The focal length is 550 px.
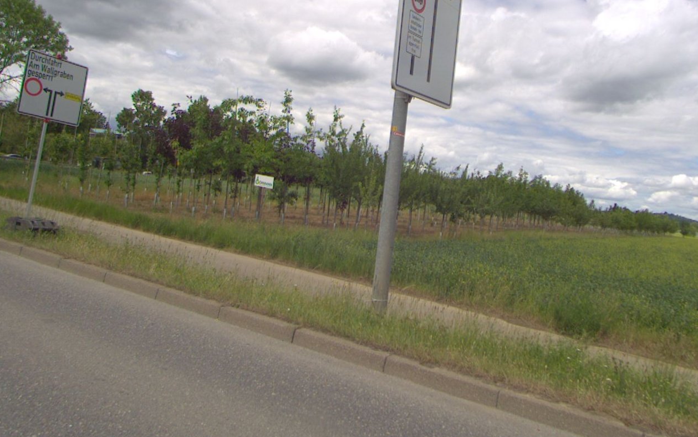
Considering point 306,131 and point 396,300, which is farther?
point 306,131

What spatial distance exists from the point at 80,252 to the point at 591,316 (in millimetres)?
9146

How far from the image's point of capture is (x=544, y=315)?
37.7 ft

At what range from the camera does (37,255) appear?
25.5 feet

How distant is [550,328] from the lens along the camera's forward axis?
11.1 meters

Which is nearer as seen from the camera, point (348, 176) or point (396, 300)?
point (396, 300)

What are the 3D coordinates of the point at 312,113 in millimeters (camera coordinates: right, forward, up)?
(-1880, 28301, 5250)

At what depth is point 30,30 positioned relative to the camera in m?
35.1

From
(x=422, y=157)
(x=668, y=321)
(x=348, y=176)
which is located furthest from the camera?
(x=422, y=157)

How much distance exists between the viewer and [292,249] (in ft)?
50.9

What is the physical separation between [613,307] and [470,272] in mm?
3364

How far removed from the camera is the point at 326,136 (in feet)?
97.1

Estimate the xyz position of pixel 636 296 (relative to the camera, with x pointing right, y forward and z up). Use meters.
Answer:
(6.25, 11.77, -1.63)

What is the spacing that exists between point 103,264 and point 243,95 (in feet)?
56.0

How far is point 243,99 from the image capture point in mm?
23179

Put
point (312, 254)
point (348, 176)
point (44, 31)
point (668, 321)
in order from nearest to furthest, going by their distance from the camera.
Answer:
1. point (668, 321)
2. point (312, 254)
3. point (348, 176)
4. point (44, 31)

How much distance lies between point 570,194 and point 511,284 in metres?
70.7

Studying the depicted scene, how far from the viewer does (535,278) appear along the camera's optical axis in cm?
1497

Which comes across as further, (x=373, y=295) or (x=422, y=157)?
(x=422, y=157)

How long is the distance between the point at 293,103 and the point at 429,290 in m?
15.7

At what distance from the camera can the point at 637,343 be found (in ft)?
33.9

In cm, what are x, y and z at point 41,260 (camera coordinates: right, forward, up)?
(-424, 771, -55)

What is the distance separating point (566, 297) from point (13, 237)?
34.8 feet
